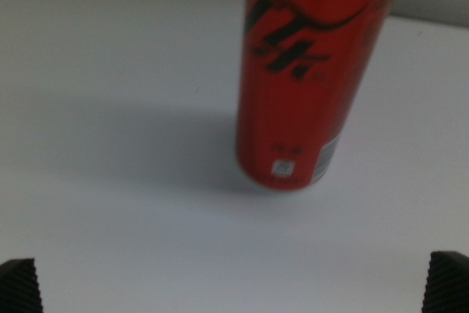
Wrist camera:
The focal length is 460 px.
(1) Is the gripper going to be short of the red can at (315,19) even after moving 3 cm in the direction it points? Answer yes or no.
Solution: Yes
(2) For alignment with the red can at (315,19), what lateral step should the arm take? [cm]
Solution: Right by 2.7 cm
